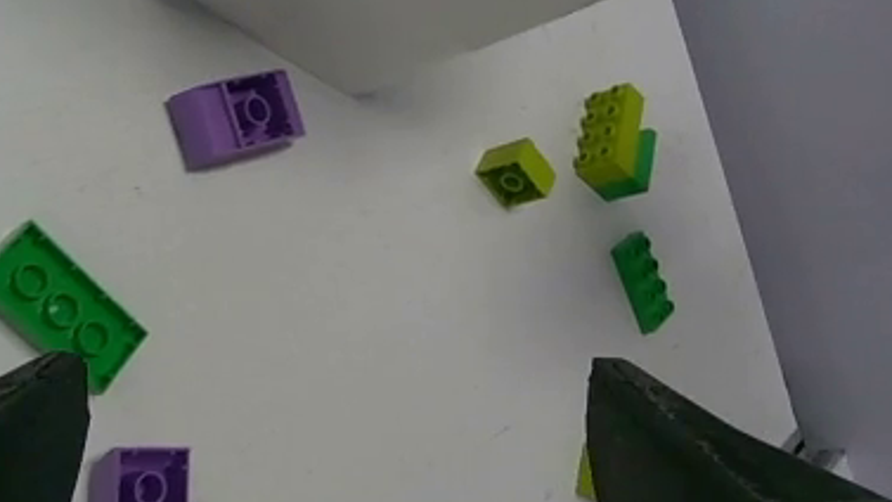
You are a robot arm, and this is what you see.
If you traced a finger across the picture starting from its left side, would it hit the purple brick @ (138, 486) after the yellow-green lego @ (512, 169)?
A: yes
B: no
B: no
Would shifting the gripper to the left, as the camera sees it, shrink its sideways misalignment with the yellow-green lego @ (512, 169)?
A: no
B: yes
A: no
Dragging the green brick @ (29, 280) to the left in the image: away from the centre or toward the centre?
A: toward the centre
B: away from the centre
B: away from the centre
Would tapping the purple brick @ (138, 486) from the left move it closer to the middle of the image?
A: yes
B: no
A: yes
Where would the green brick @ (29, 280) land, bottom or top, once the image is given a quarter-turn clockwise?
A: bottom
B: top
B: top
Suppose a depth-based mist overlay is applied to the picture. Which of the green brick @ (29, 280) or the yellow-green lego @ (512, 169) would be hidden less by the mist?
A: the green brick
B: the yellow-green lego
A: the green brick
